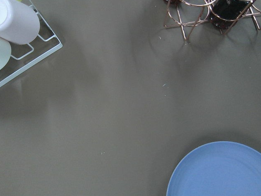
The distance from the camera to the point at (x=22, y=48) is 448 mm.
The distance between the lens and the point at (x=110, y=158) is 384 mm.
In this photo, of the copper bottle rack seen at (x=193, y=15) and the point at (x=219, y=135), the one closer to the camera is the point at (x=219, y=135).
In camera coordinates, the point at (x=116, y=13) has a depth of 467 mm.
